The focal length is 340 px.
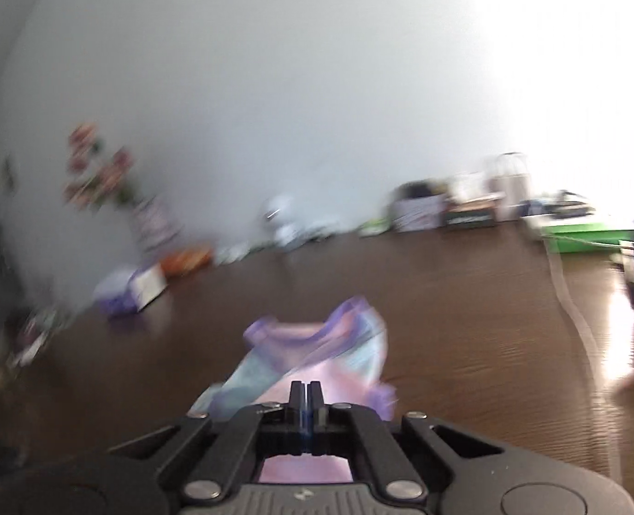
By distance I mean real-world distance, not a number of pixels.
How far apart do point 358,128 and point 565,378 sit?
0.745 m

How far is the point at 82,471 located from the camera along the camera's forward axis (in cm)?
4.6

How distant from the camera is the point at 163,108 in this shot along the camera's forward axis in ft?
3.278

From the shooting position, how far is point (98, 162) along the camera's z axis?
3.200 feet

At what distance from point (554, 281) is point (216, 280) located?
65.2 cm

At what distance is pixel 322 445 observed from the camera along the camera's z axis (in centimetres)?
8.7

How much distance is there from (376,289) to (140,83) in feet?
3.665

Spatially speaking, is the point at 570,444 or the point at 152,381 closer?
the point at 570,444

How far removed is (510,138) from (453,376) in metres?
0.656

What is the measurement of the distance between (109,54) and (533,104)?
1437 mm

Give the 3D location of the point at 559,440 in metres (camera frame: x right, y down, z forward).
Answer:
(0.161, 0.112, 0.158)

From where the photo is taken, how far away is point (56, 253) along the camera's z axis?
1.630m

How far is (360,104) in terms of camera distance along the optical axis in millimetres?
792

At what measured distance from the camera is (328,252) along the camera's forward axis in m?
0.726

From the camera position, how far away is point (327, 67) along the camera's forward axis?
78.2 cm

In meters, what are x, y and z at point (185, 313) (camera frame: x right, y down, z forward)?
(-0.240, 0.097, 0.586)

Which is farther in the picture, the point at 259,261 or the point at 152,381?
the point at 259,261

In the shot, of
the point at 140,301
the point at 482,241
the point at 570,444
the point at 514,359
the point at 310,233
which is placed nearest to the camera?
the point at 570,444

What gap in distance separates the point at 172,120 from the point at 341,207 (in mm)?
639

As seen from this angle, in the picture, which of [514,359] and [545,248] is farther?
[545,248]

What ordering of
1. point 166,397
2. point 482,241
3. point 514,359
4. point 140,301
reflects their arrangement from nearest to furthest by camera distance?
point 514,359, point 166,397, point 482,241, point 140,301

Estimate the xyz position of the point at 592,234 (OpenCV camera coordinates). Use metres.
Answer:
(0.432, -0.055, 0.412)

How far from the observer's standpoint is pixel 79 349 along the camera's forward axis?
0.556 meters
